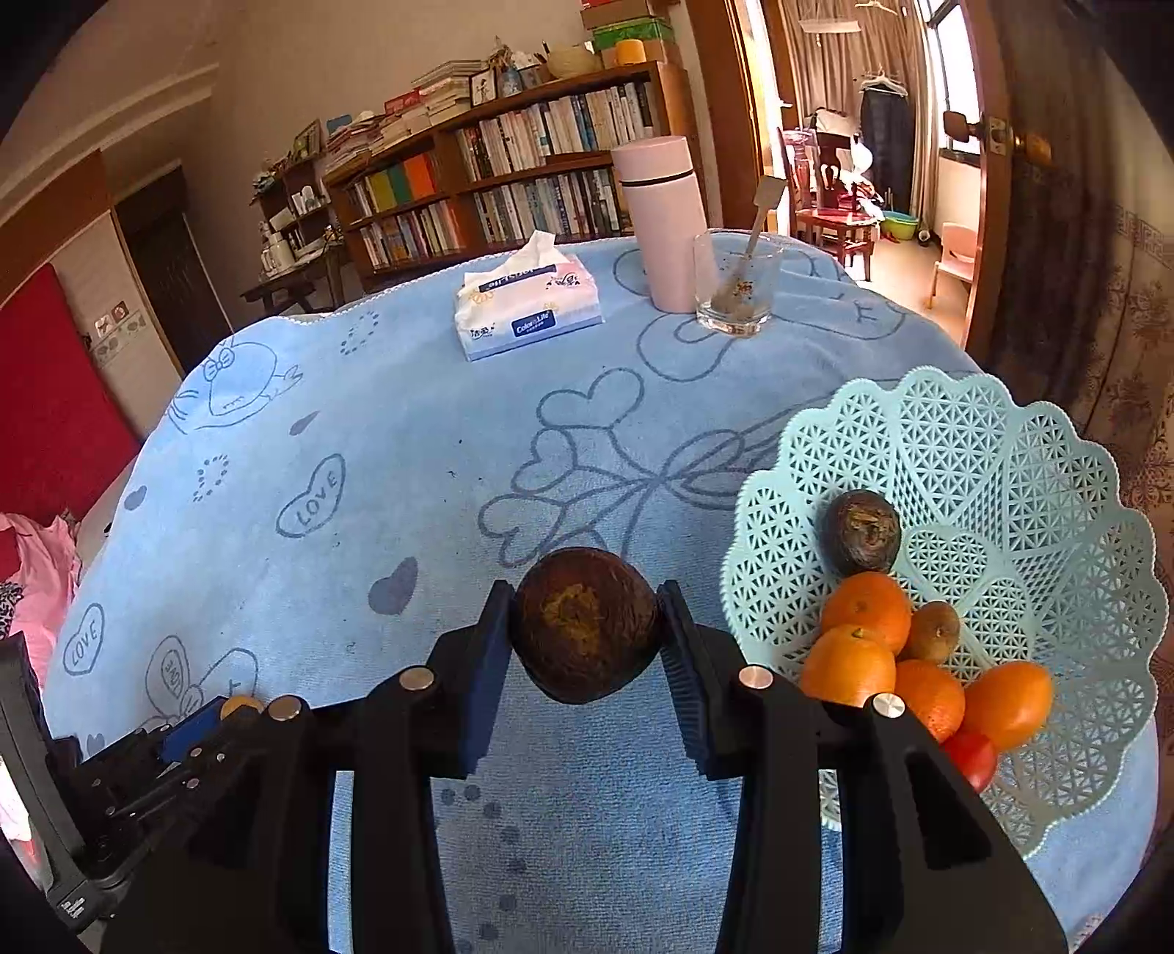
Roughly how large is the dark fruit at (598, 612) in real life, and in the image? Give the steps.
True size ≈ 3.7 cm
Edge pixels: (520, 659), (647, 583)
Apparent size = √((647 - 520)² + (659 - 583)²) = 148 px
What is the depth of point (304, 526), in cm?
27.8
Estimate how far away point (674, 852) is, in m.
0.12
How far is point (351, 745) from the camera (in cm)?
6.2
